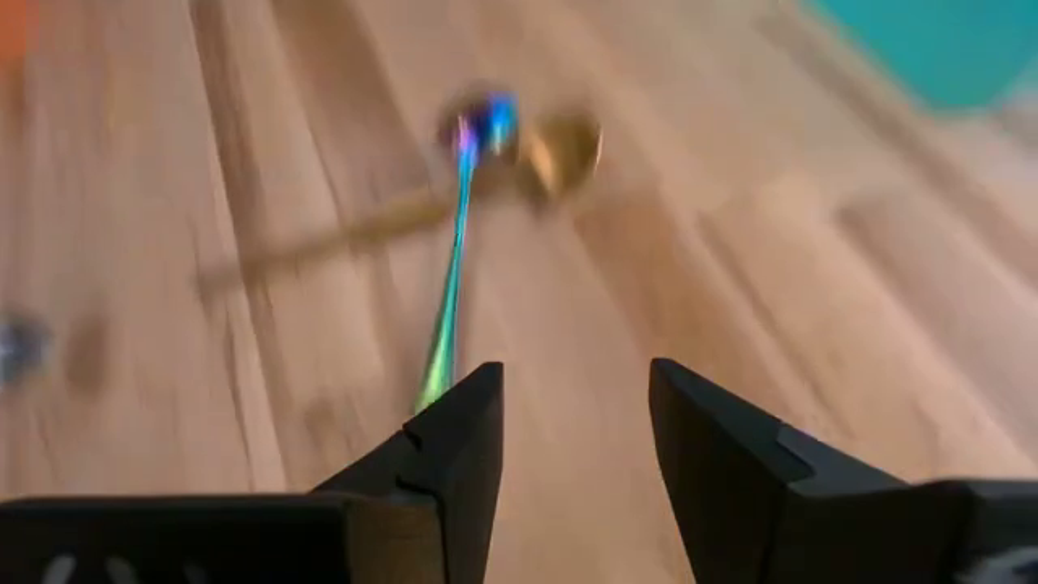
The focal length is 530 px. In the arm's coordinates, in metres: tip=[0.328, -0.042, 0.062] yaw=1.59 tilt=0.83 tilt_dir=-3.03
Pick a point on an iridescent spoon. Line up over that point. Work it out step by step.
Iridescent spoon: pixel (480, 132)
Spot straight below the gripper: (581, 448)
Offset right in the picture ≈ -0.038 m
Offset up in the picture ≈ 0.130 m
Picture right, in the arm's axes = (cos(yaw), sin(yaw)) = (cos(1.59), sin(1.59)) = (-0.019, 1.000)
Picture up, in the arm's axes = (-sin(yaw), cos(yaw)) = (-1.000, -0.019)
Move = offset right × picture right + offset up × picture up = -0.038 × (-0.019, 1.000) + 0.130 × (-1.000, -0.019) = (-0.129, -0.040) m
Target = tip + move = (0.328, -0.042) + (-0.129, -0.040) = (0.199, -0.082) m
Length of the move = √((-0.129)² + (-0.040)²) = 0.135 m
Lined up to begin with (within 0.02 m)? 0.135 ≥ 0.02, so no
